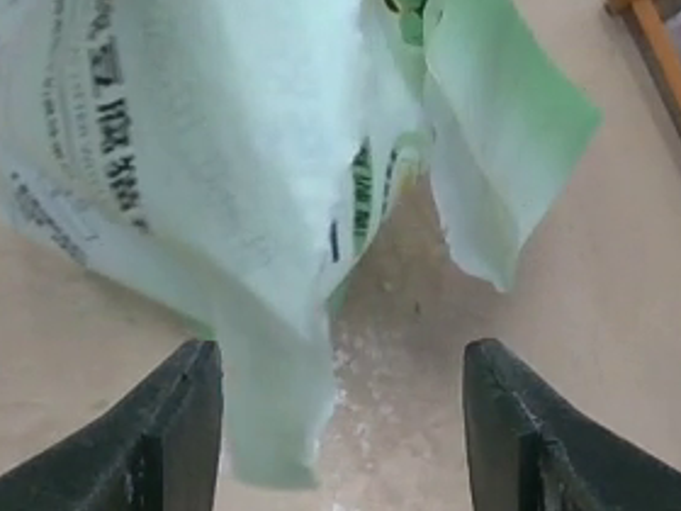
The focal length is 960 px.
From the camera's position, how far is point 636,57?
474 mm

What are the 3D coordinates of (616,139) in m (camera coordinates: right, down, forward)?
(0.133, -0.056, 0.460)

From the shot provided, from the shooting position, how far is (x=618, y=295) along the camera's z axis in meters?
0.441

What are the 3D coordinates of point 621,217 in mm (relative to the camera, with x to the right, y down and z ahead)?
(133, -18, 451)

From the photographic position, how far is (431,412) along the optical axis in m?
0.401

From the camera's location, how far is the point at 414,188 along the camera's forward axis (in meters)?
0.422

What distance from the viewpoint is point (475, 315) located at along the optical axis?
0.417m

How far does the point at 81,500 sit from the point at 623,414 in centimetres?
37.9

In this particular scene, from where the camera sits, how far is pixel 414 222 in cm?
41.8

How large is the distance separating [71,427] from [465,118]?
0.186 meters

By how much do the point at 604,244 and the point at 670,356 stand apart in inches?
2.38

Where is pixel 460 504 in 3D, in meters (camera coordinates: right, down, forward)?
(0.050, 0.103, 0.396)

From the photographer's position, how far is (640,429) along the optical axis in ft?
1.410

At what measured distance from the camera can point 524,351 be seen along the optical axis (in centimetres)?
42.0

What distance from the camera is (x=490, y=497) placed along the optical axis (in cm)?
12.1
